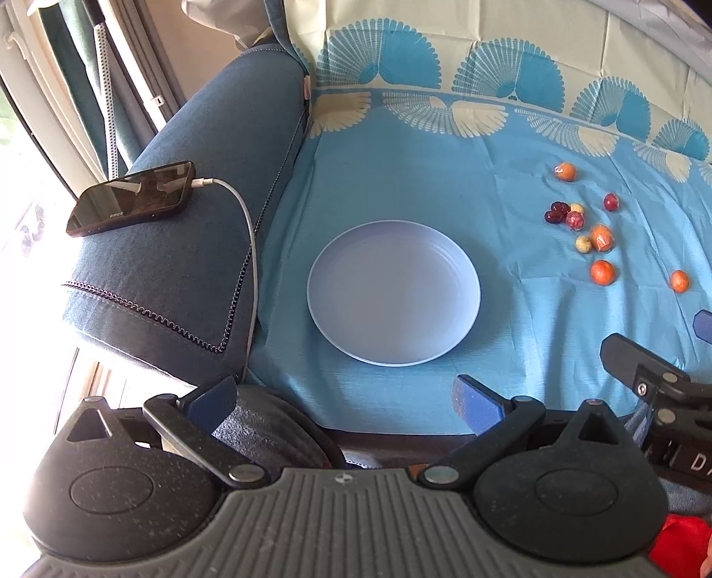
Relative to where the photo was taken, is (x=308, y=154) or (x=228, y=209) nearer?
(x=228, y=209)

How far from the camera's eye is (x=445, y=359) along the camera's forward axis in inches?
13.75

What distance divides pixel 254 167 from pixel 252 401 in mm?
300

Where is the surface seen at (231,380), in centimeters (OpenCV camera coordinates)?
(-4.9, 3.6, 13.3)

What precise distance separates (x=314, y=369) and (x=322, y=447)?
0.282 ft

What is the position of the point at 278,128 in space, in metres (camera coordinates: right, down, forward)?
(-0.112, -0.278, 0.488)

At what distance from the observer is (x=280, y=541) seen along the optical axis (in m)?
0.042

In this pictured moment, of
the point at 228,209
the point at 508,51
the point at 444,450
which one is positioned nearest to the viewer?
the point at 444,450

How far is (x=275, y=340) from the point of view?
1.178 feet

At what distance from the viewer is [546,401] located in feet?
0.994

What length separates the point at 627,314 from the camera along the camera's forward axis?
0.337 metres

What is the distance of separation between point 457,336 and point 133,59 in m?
0.869

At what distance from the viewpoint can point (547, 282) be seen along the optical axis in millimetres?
381

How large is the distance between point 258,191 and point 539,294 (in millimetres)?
397

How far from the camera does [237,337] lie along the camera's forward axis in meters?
0.342

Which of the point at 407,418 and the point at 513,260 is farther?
the point at 513,260

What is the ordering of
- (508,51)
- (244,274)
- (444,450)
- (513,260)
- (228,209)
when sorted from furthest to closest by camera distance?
(508,51), (513,260), (244,274), (228,209), (444,450)

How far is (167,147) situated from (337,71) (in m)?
0.424

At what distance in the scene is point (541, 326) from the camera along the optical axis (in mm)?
350

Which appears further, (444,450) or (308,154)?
(308,154)

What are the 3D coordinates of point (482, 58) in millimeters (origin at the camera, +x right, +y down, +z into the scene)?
(288, -507, 525)

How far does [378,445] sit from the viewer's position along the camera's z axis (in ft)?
1.064

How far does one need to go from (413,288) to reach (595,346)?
0.252 m
